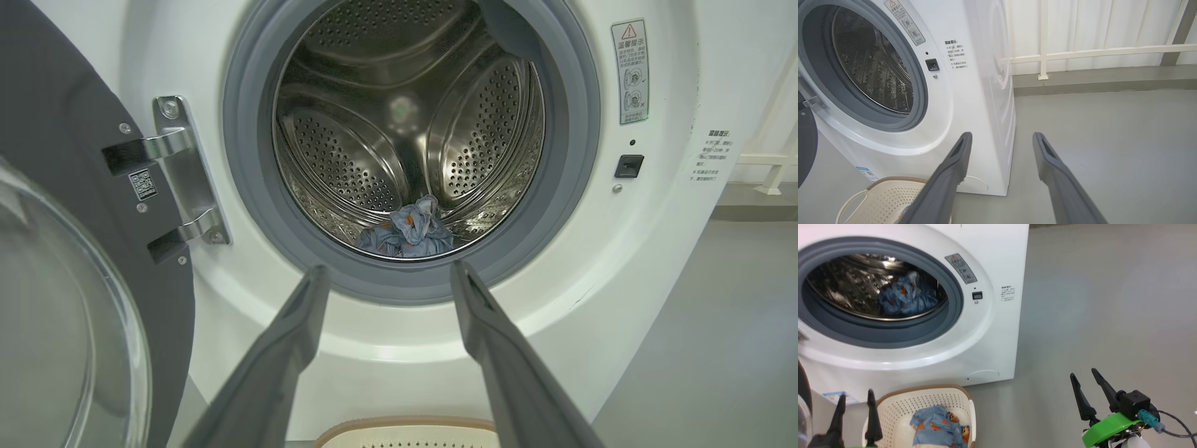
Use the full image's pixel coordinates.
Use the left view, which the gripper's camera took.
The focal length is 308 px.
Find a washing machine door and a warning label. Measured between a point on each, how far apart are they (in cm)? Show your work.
Washing machine door: pixel (55, 124), depth ≈ 15.8 cm
Warning label: pixel (630, 72), depth ≈ 24.2 cm
Gap in the image plane ≈ 38.5 cm
Depth gap = 24.2 - 15.8 = 8.4 cm
Total distance = √(gap in the image plane² + depth gap²) = √(38.5² + 8.4²) = 39.4 cm
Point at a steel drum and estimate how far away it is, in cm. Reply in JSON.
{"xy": [405, 124], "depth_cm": 60.0}
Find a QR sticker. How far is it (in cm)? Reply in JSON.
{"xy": [142, 184], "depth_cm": 21.6}
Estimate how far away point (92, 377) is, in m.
0.183
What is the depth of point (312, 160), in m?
0.636
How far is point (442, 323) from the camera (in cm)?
37.3
